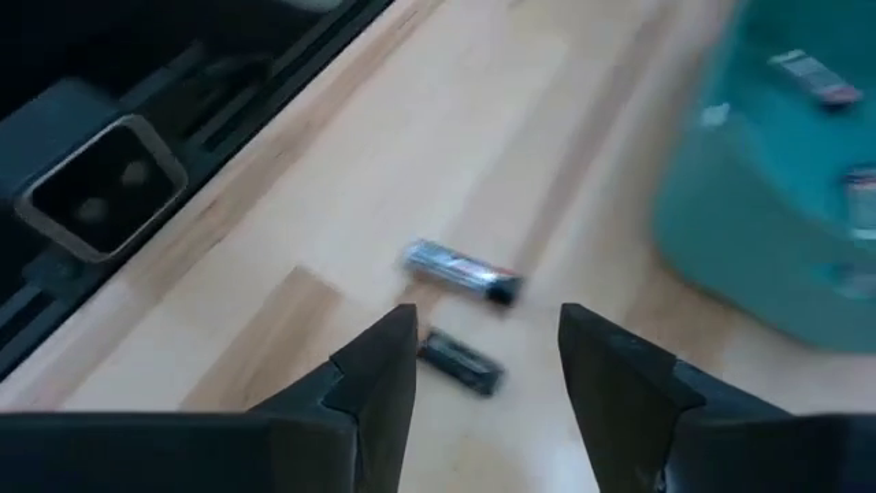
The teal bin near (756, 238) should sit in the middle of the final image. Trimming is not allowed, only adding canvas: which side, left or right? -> right
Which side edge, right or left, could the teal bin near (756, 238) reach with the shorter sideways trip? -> right
